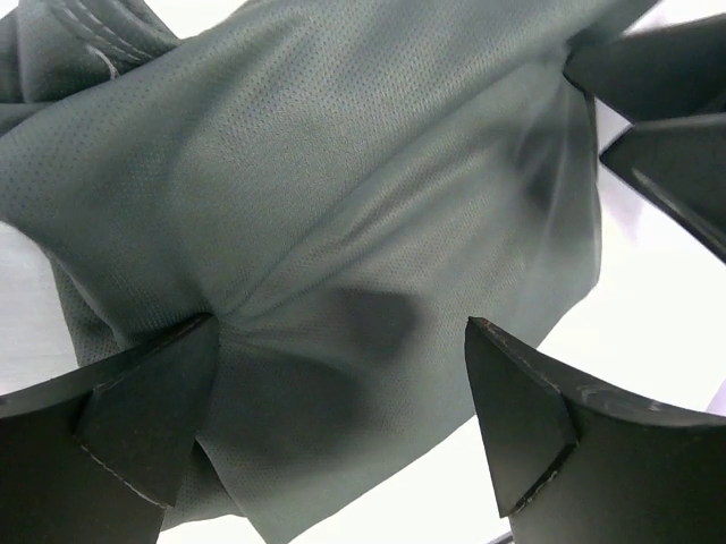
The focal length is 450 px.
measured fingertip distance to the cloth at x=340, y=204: 40 millimetres
